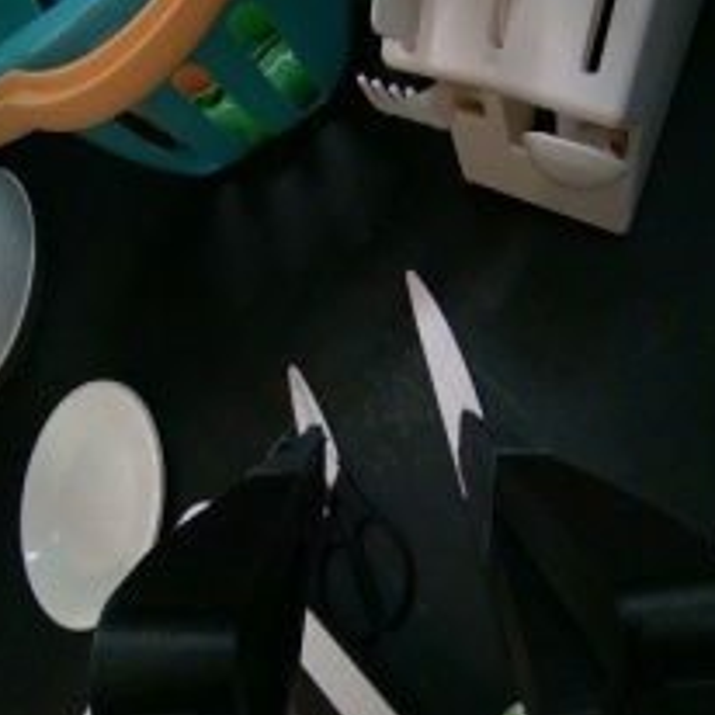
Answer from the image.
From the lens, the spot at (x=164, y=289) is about 33 centimeters away.
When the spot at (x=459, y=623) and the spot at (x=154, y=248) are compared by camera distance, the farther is the spot at (x=154, y=248).
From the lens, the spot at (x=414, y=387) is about 25 centimeters away.
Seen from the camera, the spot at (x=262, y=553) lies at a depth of 9 centimeters.
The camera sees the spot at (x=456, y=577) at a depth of 23 centimeters.
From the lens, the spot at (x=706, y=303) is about 21 centimeters away.
